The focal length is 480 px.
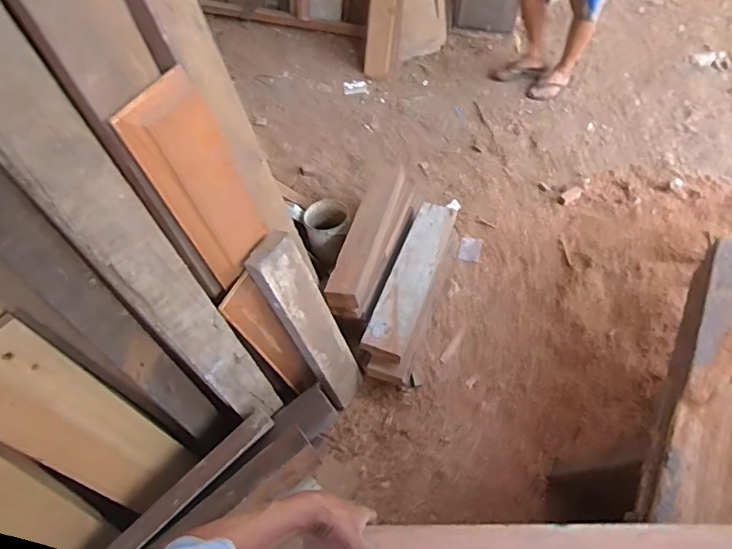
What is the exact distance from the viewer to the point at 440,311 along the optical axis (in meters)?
1.743

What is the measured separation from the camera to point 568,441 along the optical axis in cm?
138.0

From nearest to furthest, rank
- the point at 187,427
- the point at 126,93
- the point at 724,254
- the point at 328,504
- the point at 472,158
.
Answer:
1. the point at 328,504
2. the point at 126,93
3. the point at 724,254
4. the point at 187,427
5. the point at 472,158

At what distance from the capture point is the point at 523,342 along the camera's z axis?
165.7cm

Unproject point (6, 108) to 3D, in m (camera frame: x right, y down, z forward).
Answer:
(-0.490, -0.225, 0.638)

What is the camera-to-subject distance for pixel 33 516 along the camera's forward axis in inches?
40.45

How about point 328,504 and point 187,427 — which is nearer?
point 328,504

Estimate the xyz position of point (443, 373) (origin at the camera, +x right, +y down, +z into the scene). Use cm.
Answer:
(26.2, 33.6, 162.1)

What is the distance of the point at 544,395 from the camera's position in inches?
59.42

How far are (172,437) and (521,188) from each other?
1.679 m

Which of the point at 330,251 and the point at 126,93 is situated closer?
the point at 126,93

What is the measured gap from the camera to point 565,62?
2.406 meters

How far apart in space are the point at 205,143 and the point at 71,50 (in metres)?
0.279

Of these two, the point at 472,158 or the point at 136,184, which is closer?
the point at 136,184

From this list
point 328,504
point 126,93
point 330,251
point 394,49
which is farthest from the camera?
point 394,49

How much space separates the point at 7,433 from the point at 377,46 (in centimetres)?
240.4

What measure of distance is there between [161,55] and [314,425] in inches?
38.07

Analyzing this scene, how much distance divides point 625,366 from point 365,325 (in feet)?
2.557

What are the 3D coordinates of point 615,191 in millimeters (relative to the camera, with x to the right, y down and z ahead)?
(1063, -353, 2066)

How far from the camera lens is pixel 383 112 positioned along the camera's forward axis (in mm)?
2540

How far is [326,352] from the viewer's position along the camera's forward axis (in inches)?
54.46

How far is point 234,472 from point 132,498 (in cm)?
25.4

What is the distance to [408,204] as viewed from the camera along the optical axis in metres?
1.850
